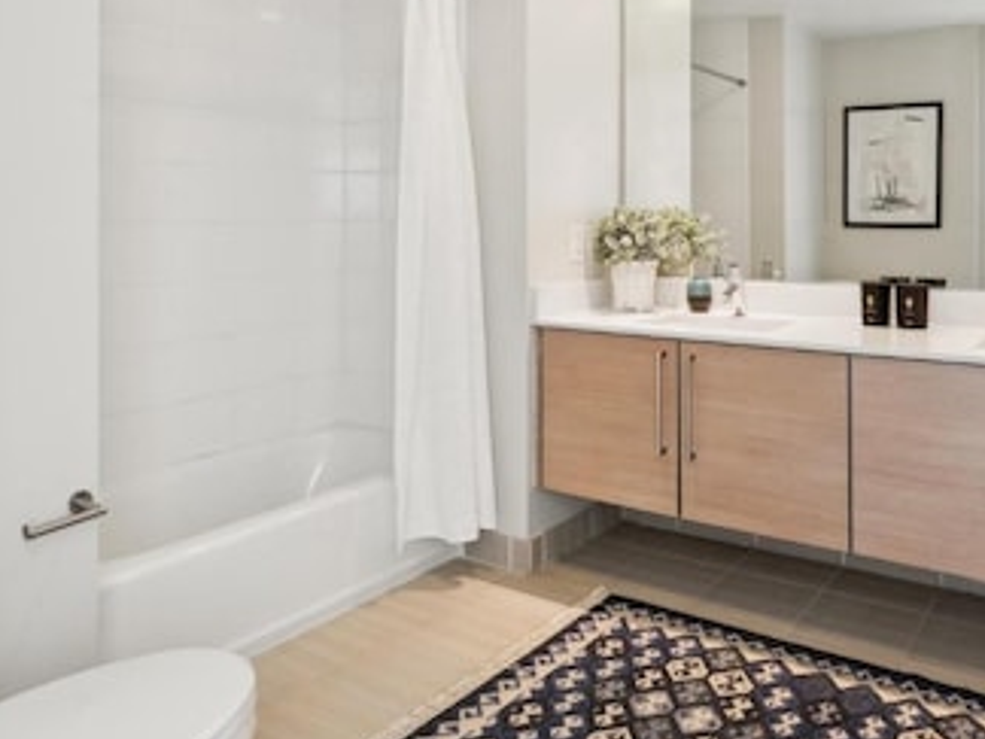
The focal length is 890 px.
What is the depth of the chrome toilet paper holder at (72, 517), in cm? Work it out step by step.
Opposite edges: (21, 537), (103, 503)
Physical size ≈ 17.2 cm
Apparent size = √((103 - 21)² + (537 - 503)²) = 89 px
Depth = focal length · physical size / apparent size = 890 · 17.2 / 89 = 172.0 cm
